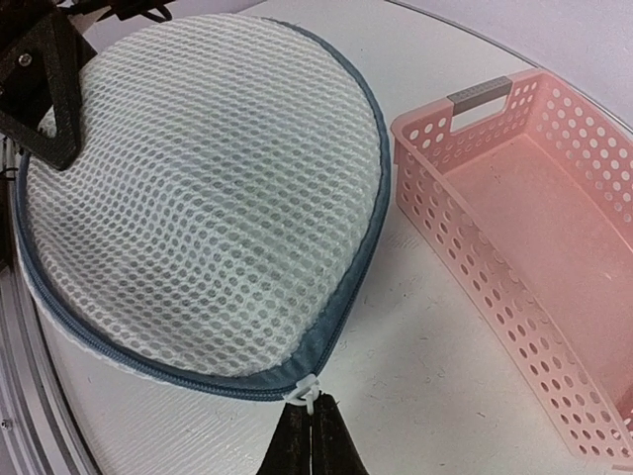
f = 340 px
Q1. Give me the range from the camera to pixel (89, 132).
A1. 121 millimeters.

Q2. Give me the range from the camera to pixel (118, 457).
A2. 198 millimeters.

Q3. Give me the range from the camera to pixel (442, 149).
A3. 267 millimeters.

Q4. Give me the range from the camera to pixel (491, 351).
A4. 215 millimeters.

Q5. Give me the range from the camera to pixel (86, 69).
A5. 124 millimeters.

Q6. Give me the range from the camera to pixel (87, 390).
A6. 227 millimeters.

